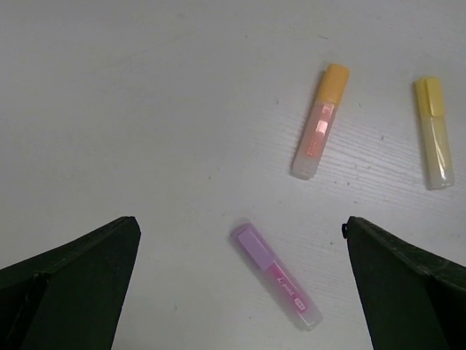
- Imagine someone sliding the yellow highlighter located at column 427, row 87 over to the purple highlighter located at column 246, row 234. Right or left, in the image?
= left
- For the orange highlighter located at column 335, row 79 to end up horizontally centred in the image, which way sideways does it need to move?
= left
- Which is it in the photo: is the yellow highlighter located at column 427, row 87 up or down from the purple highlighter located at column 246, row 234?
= up
